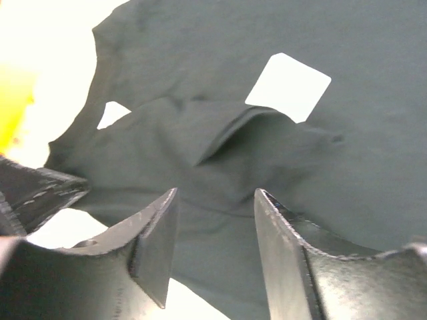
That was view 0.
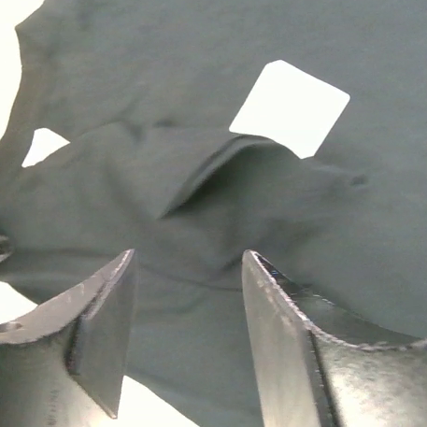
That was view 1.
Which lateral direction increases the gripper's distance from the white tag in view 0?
left
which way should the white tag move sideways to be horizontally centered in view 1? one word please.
left
